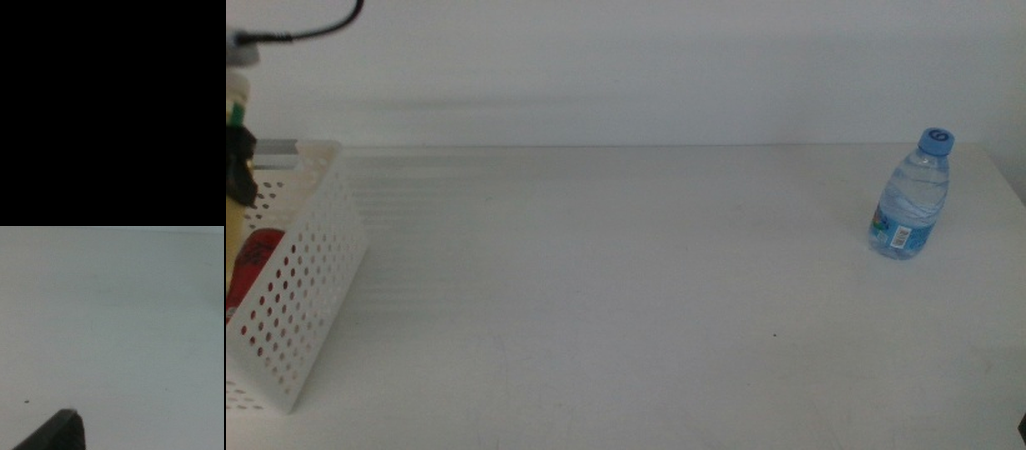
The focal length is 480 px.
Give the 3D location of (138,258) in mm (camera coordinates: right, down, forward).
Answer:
(31, -96, 577)

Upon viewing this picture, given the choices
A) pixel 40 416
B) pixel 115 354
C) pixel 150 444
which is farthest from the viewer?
pixel 115 354

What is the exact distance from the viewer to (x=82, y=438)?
0.389ft

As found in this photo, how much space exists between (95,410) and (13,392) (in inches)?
2.73

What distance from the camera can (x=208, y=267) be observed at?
541mm

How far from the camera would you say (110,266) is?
56.1 cm

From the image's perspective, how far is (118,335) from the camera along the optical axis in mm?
435

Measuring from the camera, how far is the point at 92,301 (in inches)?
19.39

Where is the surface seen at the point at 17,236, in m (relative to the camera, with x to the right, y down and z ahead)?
(-0.123, -0.135, 0.655)

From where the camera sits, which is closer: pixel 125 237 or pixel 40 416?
pixel 40 416

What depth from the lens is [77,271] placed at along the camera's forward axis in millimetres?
558

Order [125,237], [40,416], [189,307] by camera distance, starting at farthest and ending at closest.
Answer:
[125,237] → [189,307] → [40,416]

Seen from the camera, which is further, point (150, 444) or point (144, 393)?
point (144, 393)

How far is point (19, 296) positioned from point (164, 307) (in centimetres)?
15.1

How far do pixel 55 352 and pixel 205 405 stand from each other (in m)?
0.143

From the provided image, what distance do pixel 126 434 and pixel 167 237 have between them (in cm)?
36.5

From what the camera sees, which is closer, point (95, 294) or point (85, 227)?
point (95, 294)

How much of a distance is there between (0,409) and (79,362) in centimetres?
7.2

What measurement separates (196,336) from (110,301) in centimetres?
10.8

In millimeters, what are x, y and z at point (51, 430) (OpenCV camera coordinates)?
(-12, 19, 105)

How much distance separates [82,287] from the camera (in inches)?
20.54

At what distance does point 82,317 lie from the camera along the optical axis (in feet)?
1.534

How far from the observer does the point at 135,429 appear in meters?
0.333
